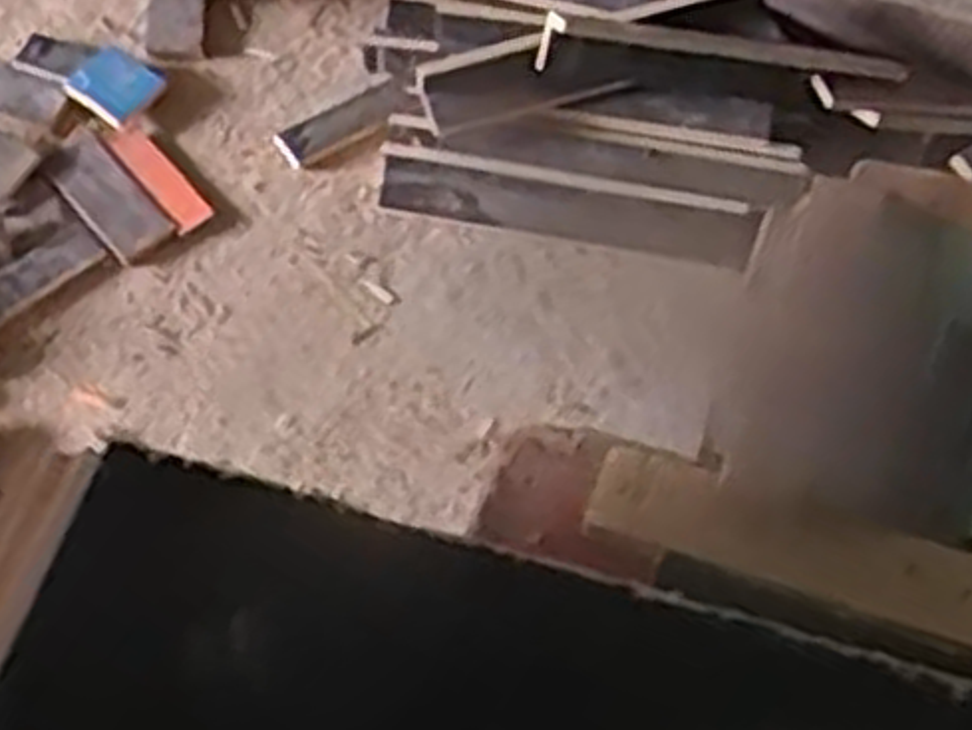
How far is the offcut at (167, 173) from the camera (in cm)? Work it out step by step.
Opposite edges: (118, 127), (201, 227)
Physical size ≈ 14.0 cm
Size in pixels = √((201 - 118)² + (227 - 127)²) = 130 px
Focal length ≈ 1430 px
Depth = focal length · physical size / size in pixels = 1430 · 14.0 / 130 = 154.0 cm
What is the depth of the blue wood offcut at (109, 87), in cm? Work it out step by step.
Opposite edges: (80, 61), (150, 109)
Physical size ≈ 9.5 cm
Size in pixels = √((150 - 80)² + (109 - 61)²) = 85 px
Depth = focal length · physical size / size in pixels = 1430 · 9.5 / 85 = 159.8 cm
